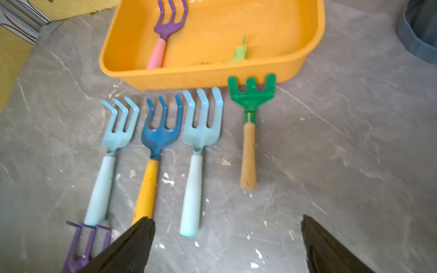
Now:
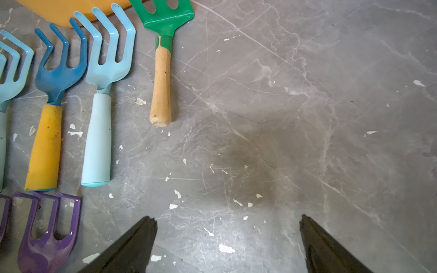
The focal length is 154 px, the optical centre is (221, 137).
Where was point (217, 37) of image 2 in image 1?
[293, 115]
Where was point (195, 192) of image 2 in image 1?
[276, 255]
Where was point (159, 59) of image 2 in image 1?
[249, 133]
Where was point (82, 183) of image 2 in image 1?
[181, 232]
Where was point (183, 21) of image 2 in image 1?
[263, 99]
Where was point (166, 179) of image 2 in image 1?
[248, 237]
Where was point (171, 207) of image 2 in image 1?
[253, 266]
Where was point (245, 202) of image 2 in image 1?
out of view
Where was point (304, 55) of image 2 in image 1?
[376, 141]
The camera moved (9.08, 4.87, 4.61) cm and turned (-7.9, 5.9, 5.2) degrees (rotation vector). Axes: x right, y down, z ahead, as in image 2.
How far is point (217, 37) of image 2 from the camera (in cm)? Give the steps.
Match in image 1: (293, 115)
Lens distortion: small, but non-square pixels can throw off triangulation
Depth ≈ 20.4 cm
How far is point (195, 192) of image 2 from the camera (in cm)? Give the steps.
Match in image 1: (276, 255)
Lens distortion: small, but non-square pixels can throw off triangulation
Depth ≈ 17.7 cm
